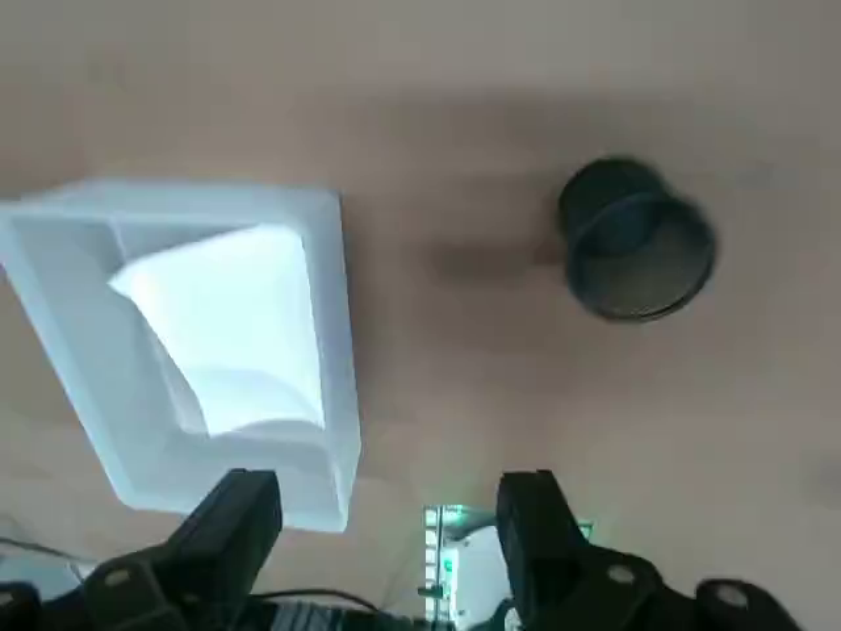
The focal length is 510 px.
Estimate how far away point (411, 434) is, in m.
0.556
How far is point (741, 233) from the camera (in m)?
0.394
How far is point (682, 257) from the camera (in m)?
0.341
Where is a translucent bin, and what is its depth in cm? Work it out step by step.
Pixel: (337, 341)
Opposite edges: (47, 357), (352, 357)
Apparent span = 352 - 47 = 305 px
Real span ~ 25.5 cm
Depth = focal length * real span / apparent span = 510 * 25.5 / 305 = 42.6 cm
